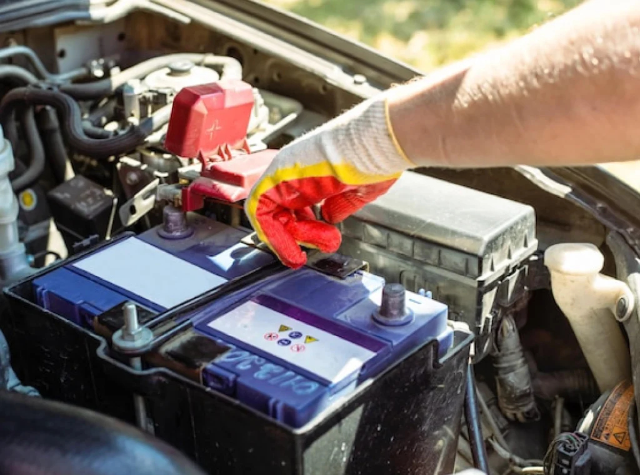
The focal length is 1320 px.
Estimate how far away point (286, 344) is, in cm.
111.4
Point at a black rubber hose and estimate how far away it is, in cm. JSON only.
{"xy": [149, 68], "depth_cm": 158.5}
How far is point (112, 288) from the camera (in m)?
1.200
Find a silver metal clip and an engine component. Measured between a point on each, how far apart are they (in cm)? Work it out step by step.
Silver metal clip: at (139, 204), depth ≈ 141.5 cm
Engine component: at (448, 246), depth ≈ 128.2 cm
Difference across the image ≈ 32.2 cm
Depth difference = 141.5 - 128.2 = 13.3 cm
Total distance = √(difference across the image² + depth difference²) = √(32.2² + 13.3²) = 34.8 cm
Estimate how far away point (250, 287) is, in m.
1.199
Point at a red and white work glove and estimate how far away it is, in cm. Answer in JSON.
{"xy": [325, 181], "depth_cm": 118.5}
